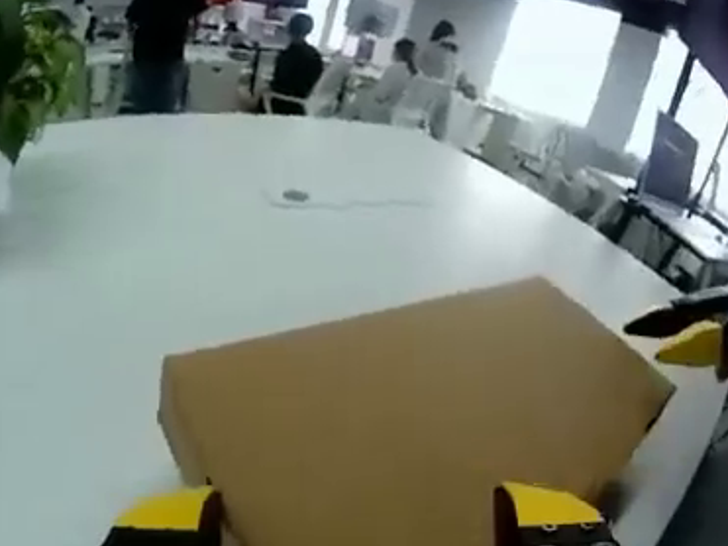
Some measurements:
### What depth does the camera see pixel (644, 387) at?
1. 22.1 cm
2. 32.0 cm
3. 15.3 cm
1. 22.1 cm

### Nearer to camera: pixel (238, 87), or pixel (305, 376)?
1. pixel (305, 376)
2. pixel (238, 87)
1. pixel (305, 376)

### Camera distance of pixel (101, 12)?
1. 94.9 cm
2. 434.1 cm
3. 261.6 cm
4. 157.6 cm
2. 434.1 cm

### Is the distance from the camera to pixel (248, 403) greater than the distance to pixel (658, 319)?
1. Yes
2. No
2. No

